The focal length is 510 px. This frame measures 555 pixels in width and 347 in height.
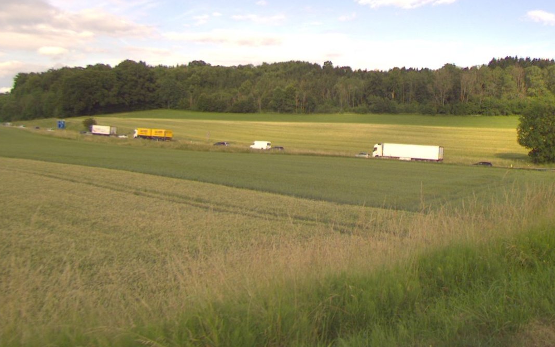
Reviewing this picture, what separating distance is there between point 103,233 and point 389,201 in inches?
903

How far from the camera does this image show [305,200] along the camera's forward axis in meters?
42.1

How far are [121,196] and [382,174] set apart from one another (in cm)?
4186

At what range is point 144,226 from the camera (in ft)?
97.7

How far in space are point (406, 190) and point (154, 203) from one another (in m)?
25.3

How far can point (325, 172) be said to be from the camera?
7033 cm

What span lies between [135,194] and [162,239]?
53.7ft

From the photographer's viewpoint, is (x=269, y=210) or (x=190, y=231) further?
(x=269, y=210)

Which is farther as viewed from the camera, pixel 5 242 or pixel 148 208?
pixel 148 208

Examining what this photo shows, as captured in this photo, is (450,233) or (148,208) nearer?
(450,233)

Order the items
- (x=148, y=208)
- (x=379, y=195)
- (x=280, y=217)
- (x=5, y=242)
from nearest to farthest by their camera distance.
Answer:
(x=5, y=242) → (x=280, y=217) → (x=148, y=208) → (x=379, y=195)

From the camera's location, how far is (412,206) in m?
39.4

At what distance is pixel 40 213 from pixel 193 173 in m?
26.4

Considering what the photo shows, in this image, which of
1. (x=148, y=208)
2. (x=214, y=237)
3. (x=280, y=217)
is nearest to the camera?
(x=214, y=237)

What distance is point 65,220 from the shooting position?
30.5 metres

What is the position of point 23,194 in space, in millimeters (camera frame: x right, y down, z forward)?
(-17970, 1341, 38803)

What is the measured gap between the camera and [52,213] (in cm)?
3207

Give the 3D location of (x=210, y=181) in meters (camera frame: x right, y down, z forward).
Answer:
(-6.75, 0.75, 54.12)

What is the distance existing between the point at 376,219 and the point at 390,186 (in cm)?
2090

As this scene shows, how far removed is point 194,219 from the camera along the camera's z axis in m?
32.5

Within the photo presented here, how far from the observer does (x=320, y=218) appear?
3391 cm

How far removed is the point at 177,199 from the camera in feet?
132

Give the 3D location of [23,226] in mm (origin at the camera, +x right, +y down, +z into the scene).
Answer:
(-12717, 2520, 27543)
